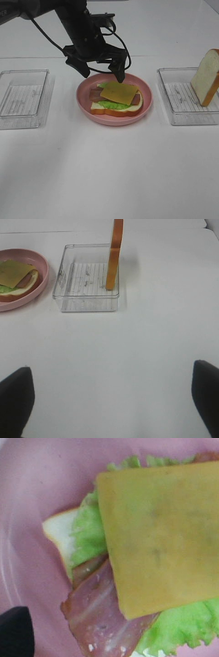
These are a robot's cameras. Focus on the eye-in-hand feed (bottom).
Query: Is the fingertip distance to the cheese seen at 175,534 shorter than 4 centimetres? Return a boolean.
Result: false
